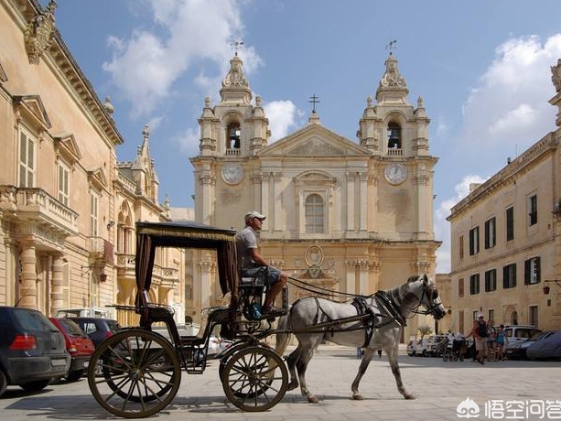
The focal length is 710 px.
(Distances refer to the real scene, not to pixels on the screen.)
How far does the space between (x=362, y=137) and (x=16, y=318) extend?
3937cm

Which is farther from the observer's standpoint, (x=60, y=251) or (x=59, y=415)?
(x=60, y=251)

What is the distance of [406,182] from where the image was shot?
47.7m

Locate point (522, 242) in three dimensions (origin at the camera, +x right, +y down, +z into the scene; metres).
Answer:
(10.70, 1.44, 31.56)

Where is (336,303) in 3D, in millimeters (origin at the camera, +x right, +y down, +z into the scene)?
(827, 1375, 10561)

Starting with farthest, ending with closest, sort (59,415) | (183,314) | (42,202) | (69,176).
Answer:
(183,314)
(69,176)
(42,202)
(59,415)

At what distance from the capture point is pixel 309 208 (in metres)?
47.2

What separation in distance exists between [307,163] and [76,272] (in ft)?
82.5

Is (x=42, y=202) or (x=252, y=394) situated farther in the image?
(x=42, y=202)

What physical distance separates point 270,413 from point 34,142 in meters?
13.1

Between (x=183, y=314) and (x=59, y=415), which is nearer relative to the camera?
(x=59, y=415)

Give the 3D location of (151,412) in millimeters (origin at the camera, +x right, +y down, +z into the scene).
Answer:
(-1549, 2422, 8566)

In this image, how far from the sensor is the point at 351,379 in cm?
1501

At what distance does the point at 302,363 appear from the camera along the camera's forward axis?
10007 millimetres

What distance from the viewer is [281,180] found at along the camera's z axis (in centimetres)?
4697

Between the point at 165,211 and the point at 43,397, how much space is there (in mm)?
36685

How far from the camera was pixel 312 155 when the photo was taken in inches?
1861

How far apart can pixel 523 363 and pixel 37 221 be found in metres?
14.2

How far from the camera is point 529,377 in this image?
14264 mm

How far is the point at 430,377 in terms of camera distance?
48.8 feet

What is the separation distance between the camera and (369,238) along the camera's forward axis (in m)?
46.3

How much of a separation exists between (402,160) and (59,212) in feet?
104

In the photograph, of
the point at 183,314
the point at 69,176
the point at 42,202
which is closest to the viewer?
the point at 42,202
